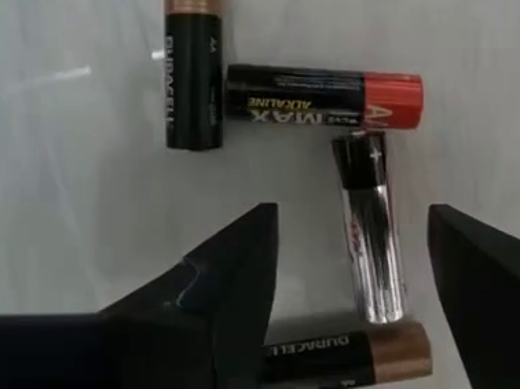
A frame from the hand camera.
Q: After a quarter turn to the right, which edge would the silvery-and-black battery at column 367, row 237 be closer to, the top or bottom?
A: Bottom
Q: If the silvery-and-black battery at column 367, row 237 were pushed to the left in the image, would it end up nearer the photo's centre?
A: Yes
